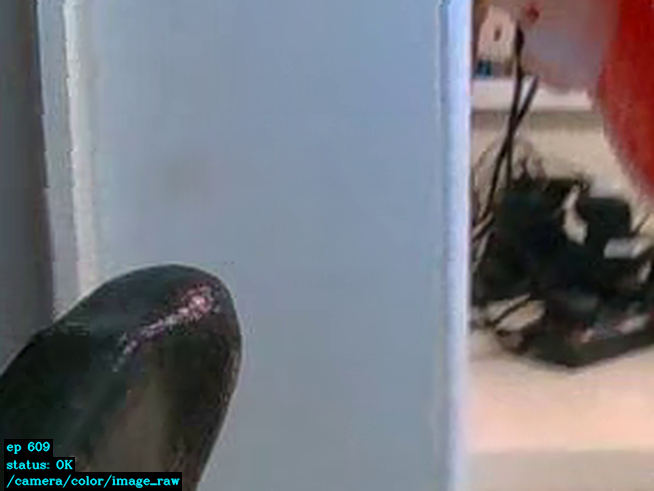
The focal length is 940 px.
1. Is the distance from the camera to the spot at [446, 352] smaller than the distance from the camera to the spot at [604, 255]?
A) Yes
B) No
A) Yes
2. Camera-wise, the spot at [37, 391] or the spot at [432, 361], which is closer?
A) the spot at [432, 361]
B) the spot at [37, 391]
B) the spot at [37, 391]
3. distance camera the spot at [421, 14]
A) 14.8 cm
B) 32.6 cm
B) 32.6 cm
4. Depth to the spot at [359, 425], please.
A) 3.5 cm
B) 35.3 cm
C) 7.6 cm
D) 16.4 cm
B) 35.3 cm
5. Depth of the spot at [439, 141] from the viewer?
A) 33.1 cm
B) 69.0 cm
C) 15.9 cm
A) 33.1 cm
